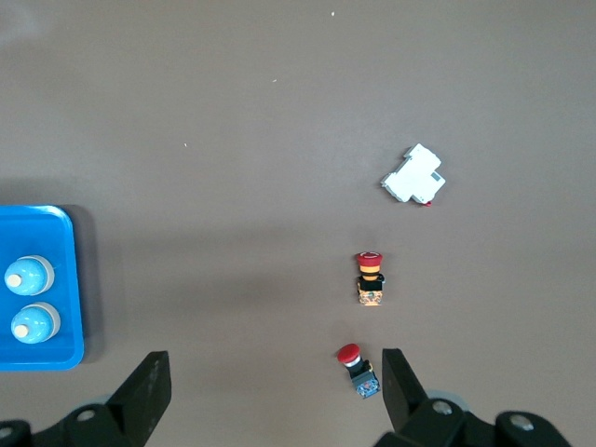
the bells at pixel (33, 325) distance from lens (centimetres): 55.5
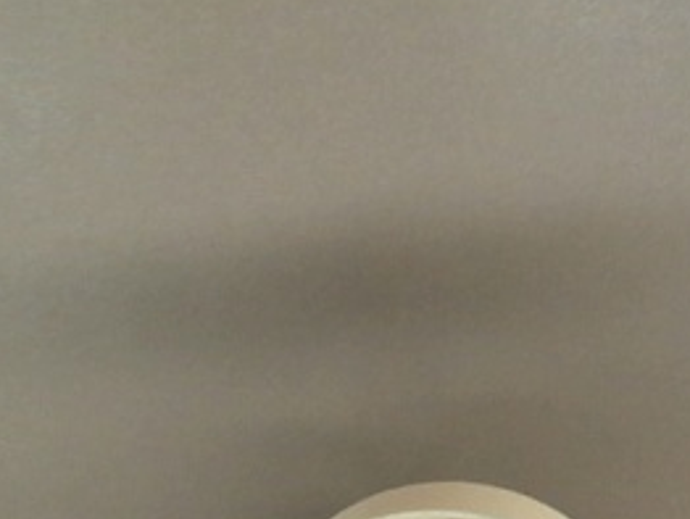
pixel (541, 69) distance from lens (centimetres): 25.8
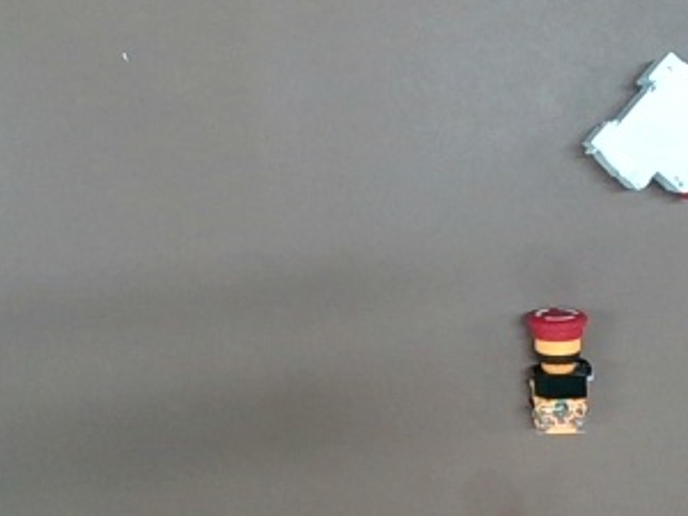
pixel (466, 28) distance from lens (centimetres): 56.9
